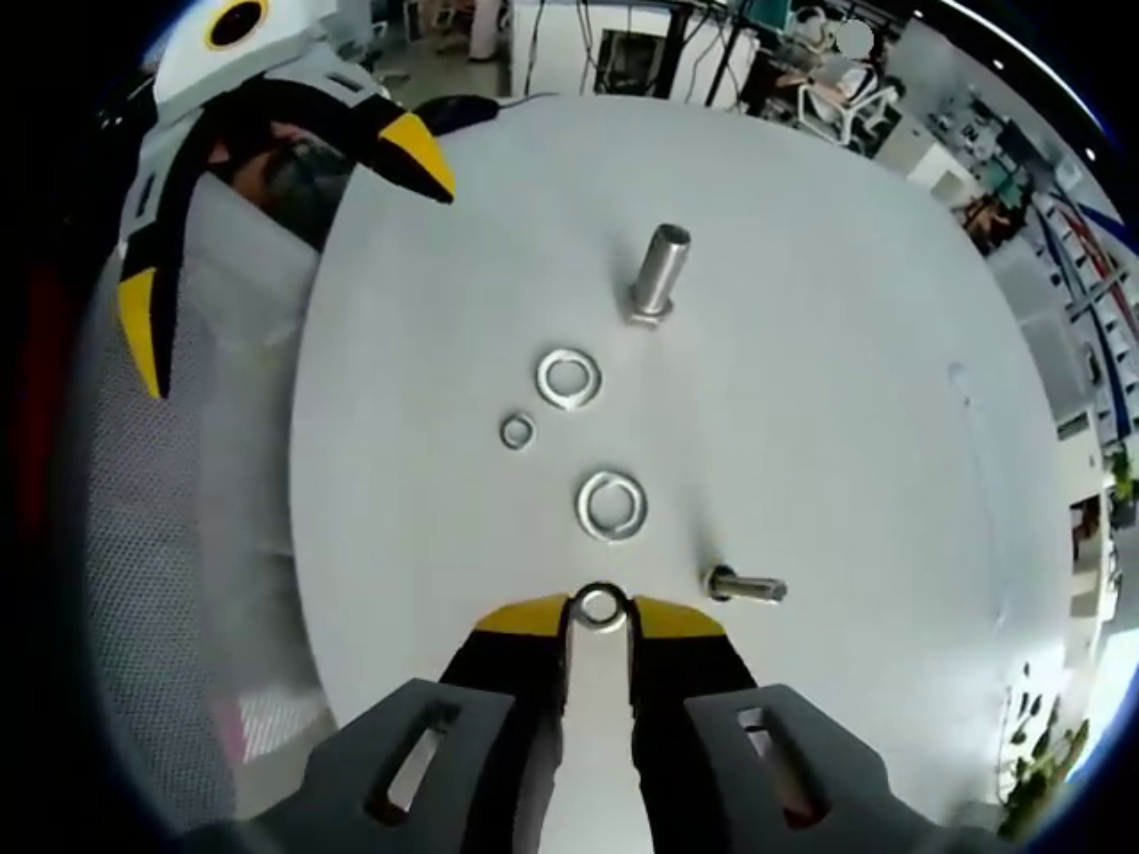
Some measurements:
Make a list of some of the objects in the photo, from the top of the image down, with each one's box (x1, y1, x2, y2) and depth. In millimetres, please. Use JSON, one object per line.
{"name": "silver metal bolt", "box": [628, 224, 691, 327], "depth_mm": 165}
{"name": "silver metal bolt", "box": [703, 564, 788, 603], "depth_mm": 159}

